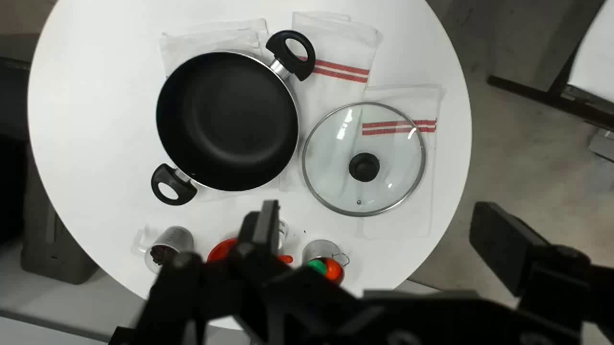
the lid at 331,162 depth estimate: 73 cm
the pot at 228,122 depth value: 70 cm
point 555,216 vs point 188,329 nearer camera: point 188,329
